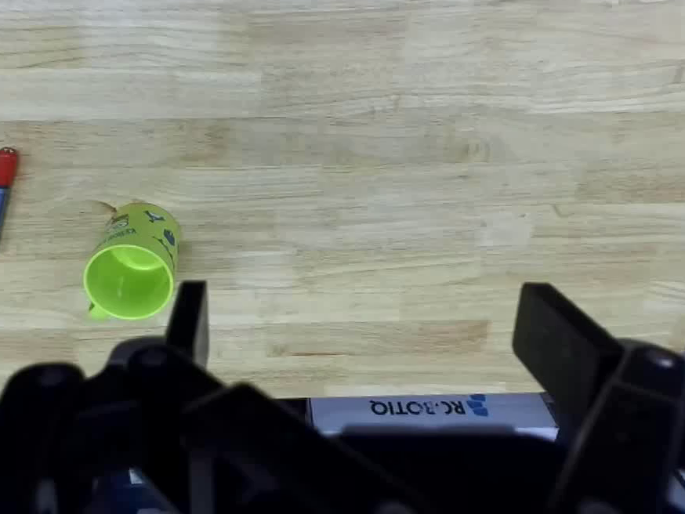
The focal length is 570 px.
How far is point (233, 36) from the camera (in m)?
0.538
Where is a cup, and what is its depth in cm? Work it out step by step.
Pixel: (131, 268)
Opposite edges: (123, 318), (140, 203)
Size in the image = sqrt((140 - 123)^2 + (318 - 203)^2) = 116 px
Actual size: about 12.1 cm
Depth = focal length * actual size / size in the image = 570 * 12.1 / 116 = 59.5 cm
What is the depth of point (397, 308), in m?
0.688
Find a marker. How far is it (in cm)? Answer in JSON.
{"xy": [5, 168], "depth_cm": 57.7}
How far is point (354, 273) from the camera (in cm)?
66.4
